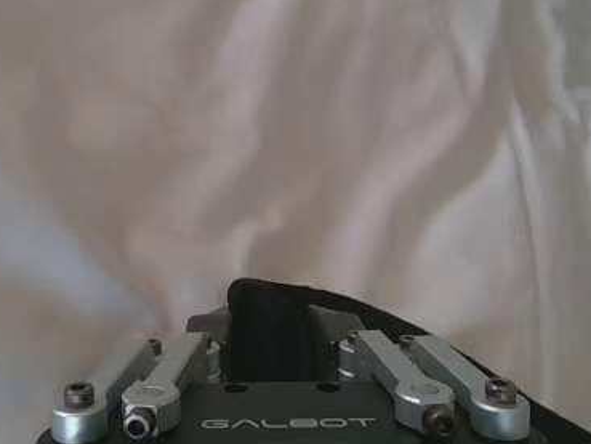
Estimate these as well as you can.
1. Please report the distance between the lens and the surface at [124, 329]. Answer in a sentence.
The camera's distance to the surface at [124, 329] comes out to 20.5 centimeters.
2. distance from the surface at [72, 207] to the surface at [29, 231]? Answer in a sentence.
The surface at [29, 231] lies at a distance from the surface at [72, 207] of about 2.1 centimeters.
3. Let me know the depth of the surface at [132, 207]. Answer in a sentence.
Seen from the camera, the surface at [132, 207] lies at a depth of 23.7 centimeters.
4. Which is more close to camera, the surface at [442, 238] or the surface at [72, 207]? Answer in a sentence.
Comparing how far the surface at [442, 238] and the surface at [72, 207] are from the camera, the nearer is the surface at [72, 207].
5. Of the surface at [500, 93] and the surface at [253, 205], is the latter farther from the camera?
no
